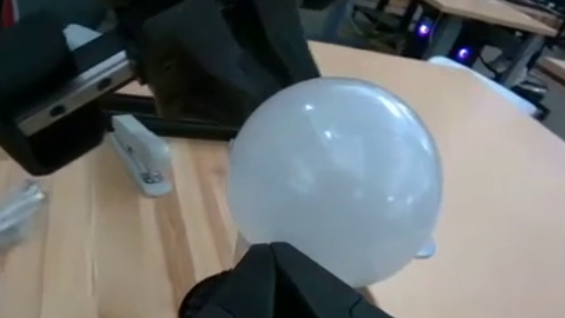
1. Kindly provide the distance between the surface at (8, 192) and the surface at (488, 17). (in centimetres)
234.6
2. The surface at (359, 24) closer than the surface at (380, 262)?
Nope
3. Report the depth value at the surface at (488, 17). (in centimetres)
228.0
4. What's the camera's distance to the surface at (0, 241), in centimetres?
38.1
